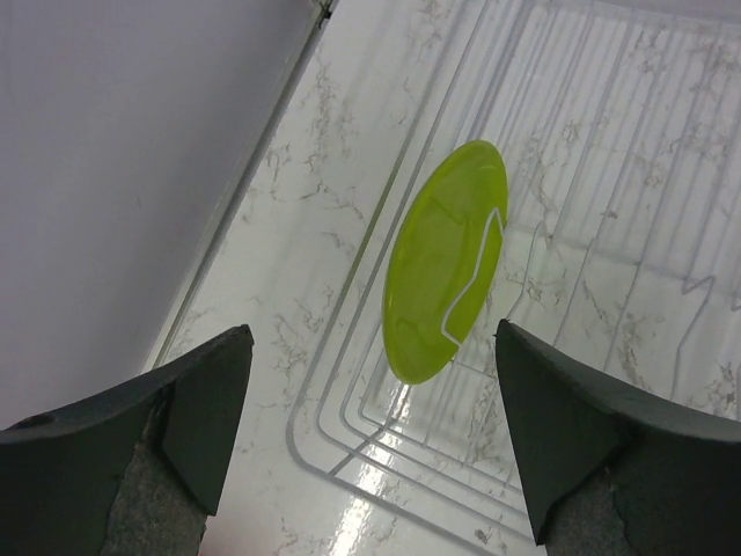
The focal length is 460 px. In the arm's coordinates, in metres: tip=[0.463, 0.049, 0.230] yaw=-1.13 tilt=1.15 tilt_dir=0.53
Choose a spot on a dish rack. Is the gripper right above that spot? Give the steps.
Dish rack: pixel (608, 103)
Spot straight below the gripper: (414, 364)
Offset right in the image: about 0.149 m
Offset up in the image: about 0.203 m
Image right, in the arm's axes = (cos(yaw), sin(yaw)) = (cos(-1.13), sin(-1.13)) = (0.427, -0.904)
Image up, in the arm's axes = (-sin(yaw), cos(yaw)) = (0.904, 0.427)
Move = offset right * image right + offset up * image up = 0.149 * (0.427, -0.904) + 0.203 * (0.904, 0.427) = (0.247, -0.048) m
Target = tip + move = (0.463, 0.049) + (0.247, -0.048) = (0.710, 0.001) m
Length of the move = sqrt(0.247^2 + (-0.048)^2) = 0.252 m
Lined up (within 0.02 m)? 0.252 >= 0.02, so no
